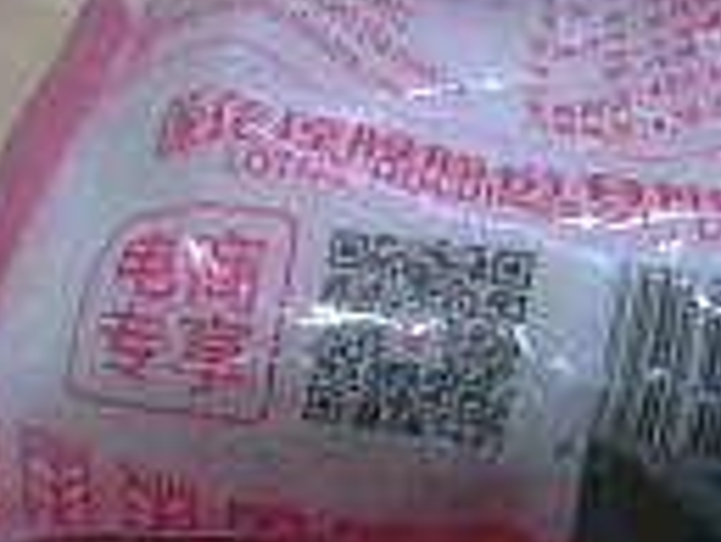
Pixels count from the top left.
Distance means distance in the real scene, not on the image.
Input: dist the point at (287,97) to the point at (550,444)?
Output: 5.0 cm
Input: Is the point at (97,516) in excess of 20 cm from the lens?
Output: no
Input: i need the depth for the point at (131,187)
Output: 14.8 cm
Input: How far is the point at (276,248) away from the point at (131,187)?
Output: 2.1 cm
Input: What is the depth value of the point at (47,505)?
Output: 14.0 cm
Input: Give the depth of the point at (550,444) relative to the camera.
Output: 13.6 cm
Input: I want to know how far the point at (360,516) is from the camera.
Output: 14.1 cm
